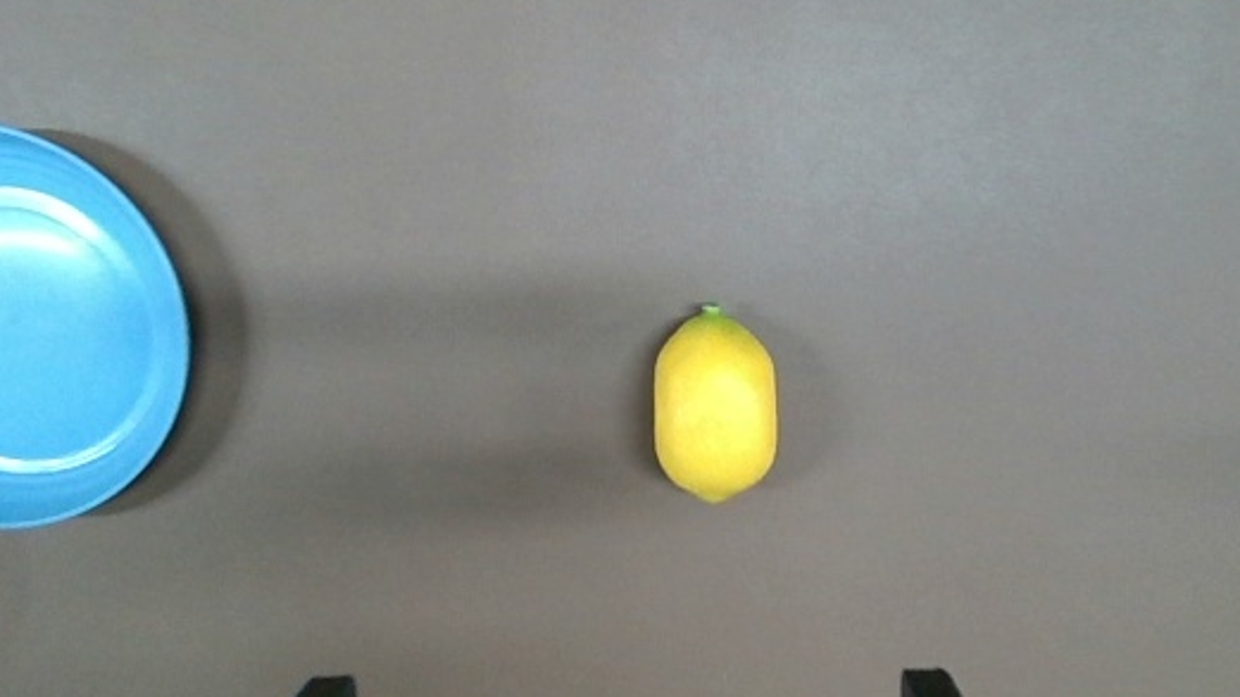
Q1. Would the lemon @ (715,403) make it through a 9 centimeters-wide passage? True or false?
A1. True

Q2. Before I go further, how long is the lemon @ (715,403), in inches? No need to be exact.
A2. Approx. 4 inches

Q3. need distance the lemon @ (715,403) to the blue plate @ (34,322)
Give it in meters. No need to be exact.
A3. Approx. 0.34 meters

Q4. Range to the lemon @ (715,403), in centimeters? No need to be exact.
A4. Approx. 40 centimeters

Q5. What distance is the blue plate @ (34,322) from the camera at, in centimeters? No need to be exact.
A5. Approx. 45 centimeters

